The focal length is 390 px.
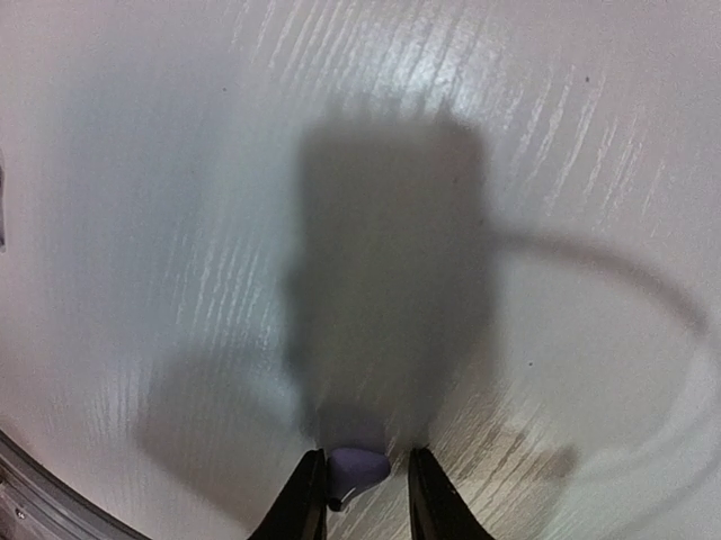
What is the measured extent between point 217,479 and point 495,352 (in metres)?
0.096

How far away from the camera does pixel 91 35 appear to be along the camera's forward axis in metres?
0.068

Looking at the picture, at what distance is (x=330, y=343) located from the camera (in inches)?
3.32

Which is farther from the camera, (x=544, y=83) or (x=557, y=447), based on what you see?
(x=557, y=447)

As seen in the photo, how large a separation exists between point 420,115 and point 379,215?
21 millimetres

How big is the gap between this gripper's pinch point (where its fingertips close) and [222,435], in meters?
0.043

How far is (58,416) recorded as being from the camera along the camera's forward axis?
117 millimetres

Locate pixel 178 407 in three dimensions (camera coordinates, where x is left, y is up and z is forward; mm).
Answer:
(54, -41, 99)

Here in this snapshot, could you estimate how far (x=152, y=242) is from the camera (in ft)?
0.273

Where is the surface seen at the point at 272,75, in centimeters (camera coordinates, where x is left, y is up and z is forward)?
(1.8, 3.8, 6.8)

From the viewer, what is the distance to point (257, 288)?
8.3 centimetres

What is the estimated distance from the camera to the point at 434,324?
0.080 metres

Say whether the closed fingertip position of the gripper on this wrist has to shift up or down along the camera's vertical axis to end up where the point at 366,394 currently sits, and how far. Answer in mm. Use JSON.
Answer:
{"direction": "up", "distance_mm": 23}

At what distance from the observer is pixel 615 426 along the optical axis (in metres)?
0.083

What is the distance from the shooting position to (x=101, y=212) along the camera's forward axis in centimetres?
8.3

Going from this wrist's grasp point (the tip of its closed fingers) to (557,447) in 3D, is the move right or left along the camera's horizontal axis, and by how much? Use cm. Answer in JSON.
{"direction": "right", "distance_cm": 5.1}

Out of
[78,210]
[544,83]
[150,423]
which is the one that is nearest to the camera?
[544,83]

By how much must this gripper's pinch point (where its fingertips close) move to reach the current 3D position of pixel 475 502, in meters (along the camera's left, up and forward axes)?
(-0.033, -0.017, 0.003)

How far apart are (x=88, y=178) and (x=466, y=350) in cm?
10.2

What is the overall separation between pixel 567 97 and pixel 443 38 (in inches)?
1.03

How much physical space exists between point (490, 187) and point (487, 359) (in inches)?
1.48

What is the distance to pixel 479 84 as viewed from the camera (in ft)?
0.209

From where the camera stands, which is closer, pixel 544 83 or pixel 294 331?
pixel 544 83

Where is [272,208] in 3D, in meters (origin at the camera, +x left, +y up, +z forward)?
(0.018, 0.012, 0.077)

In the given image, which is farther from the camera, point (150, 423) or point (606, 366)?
point (150, 423)

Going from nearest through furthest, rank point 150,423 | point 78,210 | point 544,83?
1. point 544,83
2. point 78,210
3. point 150,423

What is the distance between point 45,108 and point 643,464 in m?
0.206
